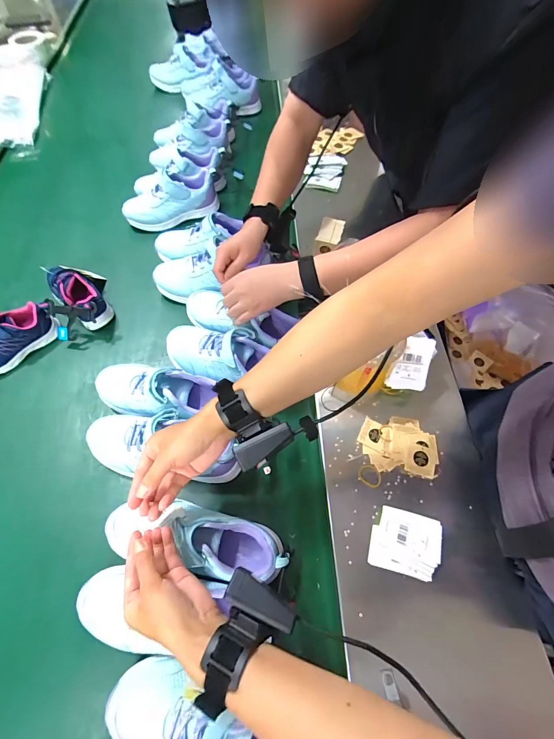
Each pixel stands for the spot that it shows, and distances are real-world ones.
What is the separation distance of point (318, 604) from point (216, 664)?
20.8 centimetres

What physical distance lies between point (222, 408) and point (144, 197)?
0.651m

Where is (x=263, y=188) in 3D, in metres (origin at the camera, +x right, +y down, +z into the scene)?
(-0.029, -0.327, 0.628)

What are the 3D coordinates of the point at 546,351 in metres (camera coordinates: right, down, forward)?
(0.544, -0.030, 0.706)

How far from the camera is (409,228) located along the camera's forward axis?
45.1 cm

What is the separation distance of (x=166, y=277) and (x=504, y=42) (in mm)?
538

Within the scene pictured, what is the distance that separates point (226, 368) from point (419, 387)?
11.97 inches

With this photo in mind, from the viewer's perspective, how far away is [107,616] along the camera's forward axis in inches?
13.72

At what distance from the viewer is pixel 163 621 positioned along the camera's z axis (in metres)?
0.269

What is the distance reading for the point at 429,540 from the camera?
42.9cm

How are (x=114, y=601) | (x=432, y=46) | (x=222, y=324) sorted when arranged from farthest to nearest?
(x=222, y=324), (x=432, y=46), (x=114, y=601)

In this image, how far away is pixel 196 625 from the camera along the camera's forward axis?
10.53 inches

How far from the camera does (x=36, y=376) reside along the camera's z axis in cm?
56.9

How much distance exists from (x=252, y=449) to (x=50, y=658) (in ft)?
1.302

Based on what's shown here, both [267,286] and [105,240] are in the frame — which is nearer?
[267,286]

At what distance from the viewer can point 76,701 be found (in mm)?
351

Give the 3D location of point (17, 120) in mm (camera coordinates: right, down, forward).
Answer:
(-857, -805, 1081)

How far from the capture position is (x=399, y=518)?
445mm

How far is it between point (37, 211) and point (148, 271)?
450 millimetres

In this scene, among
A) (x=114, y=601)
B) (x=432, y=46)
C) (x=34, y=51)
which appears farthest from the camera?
(x=34, y=51)

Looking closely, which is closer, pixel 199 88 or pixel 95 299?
pixel 95 299

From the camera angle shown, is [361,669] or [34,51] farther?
[34,51]

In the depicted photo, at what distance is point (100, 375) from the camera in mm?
518
